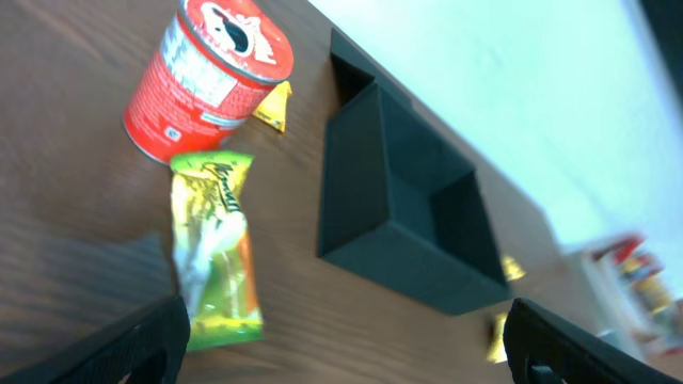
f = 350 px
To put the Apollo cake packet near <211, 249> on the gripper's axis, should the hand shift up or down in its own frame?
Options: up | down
down
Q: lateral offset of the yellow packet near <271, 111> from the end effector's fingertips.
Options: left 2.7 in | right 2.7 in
left 2.7 in
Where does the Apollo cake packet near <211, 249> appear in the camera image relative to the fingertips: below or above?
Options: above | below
above
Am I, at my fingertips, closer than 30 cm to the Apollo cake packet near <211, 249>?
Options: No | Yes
Yes
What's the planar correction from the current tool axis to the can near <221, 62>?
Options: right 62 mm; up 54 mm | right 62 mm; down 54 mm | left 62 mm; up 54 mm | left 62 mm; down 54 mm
left 62 mm; up 54 mm
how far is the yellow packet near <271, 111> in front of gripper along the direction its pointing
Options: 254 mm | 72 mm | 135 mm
254 mm
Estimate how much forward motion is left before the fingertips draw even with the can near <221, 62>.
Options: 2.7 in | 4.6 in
4.6 in
